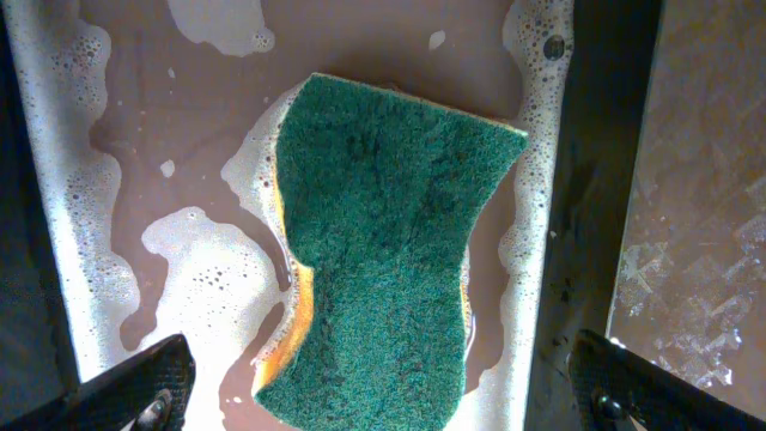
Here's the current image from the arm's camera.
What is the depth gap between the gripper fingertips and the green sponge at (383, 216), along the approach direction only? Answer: Roughly 29 mm.
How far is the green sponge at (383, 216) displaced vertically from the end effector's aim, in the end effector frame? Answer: Up: 23 mm.
